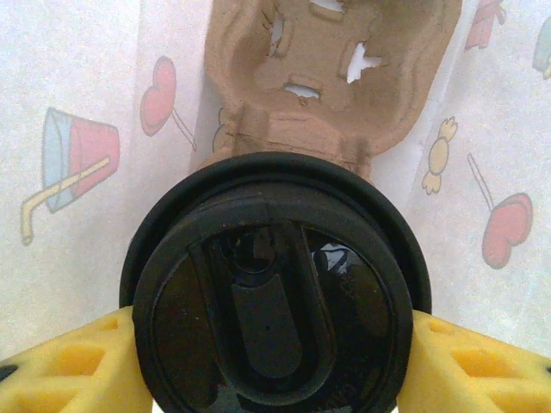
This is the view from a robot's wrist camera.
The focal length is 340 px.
Pushing the brown cardboard carrier at (332, 77) to the takeout coffee at (271, 292) moves it, in depth from the camera, closer
From the camera's view, the brown cardboard carrier at (332, 77) is located, with respect to the hand, on the right.
In this shot, the vertical image direction of the brown cardboard carrier at (332, 77) with respect to the takeout coffee at (271, 292) is up.
